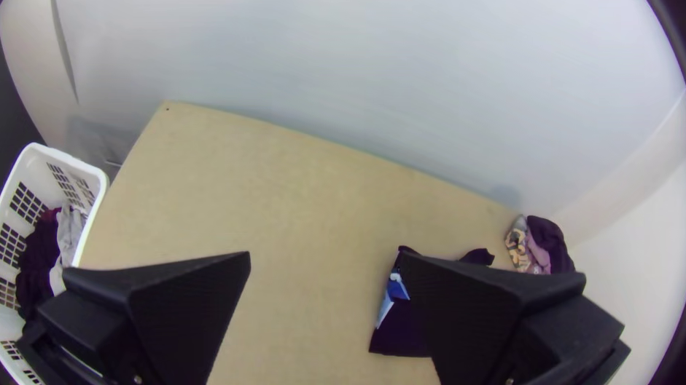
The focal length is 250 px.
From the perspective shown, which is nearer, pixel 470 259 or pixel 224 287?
pixel 224 287

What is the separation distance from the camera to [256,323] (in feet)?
1.049

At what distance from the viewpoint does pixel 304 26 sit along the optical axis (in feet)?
1.145

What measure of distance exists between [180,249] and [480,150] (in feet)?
2.288

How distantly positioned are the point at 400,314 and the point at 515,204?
0.733m

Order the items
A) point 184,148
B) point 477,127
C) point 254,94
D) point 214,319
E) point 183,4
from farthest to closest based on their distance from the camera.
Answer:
1. point 477,127
2. point 254,94
3. point 184,148
4. point 183,4
5. point 214,319

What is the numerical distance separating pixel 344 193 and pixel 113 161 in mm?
846

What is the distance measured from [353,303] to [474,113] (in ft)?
1.526

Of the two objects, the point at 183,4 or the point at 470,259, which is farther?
the point at 470,259

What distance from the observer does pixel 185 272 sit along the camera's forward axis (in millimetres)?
56

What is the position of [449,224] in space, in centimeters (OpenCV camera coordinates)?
(25.5, 7.5, 56.1)

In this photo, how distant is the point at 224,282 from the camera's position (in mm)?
78

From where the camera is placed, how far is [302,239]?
0.415 m

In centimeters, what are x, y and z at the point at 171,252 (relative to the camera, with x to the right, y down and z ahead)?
(-26.5, 9.5, 31.8)

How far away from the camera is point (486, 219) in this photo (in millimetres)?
628

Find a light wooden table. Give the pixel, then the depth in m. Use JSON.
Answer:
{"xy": [298, 213], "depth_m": 0.436}

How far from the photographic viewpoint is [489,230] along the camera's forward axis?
61.3 cm

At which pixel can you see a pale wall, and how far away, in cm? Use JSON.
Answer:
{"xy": [392, 82], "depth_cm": 44.7}

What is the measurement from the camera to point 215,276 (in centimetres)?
7.2
